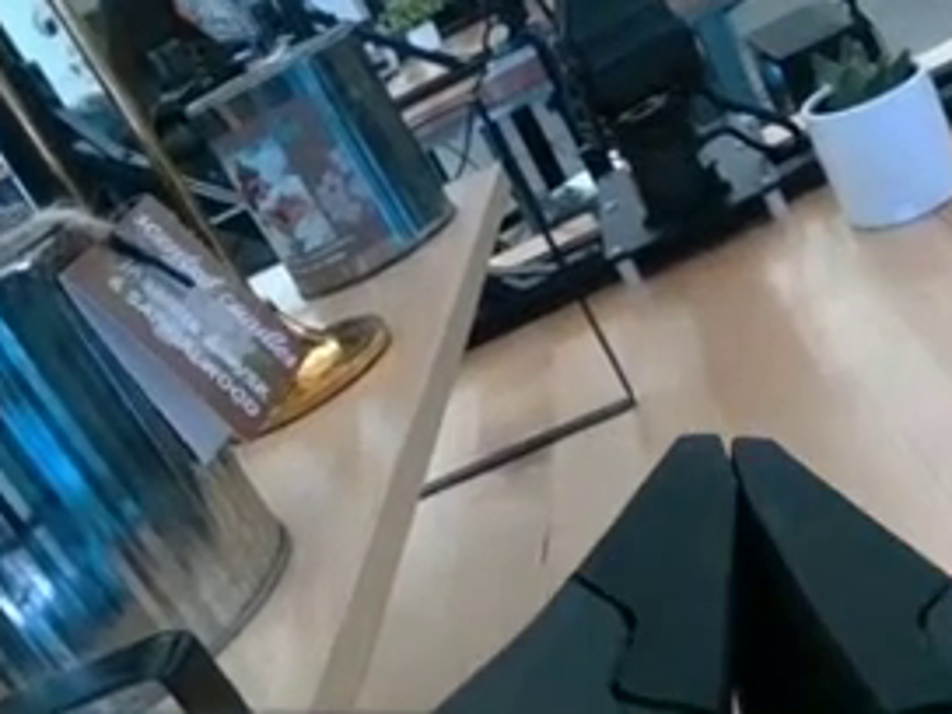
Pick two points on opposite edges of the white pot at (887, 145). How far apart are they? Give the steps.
Physical size ~ 7.4 cm
Opposite edges: (825, 169), (951, 127)
Size in pixels = sqrt((951 - 825)**2 + (169 - 127)**2) = 133 px
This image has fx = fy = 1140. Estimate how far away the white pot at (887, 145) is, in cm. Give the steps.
Distance from the camera = focal length * physical size / size in pixels = 1140 * 7.4 / 133 = 63.4 cm
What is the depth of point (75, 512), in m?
0.220
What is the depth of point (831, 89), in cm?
66.9
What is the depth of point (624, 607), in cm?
7.1
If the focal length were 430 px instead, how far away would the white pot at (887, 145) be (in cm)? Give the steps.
Distance from the camera = focal length * physical size / size in pixels = 430 * 7.4 / 133 = 23.9 cm
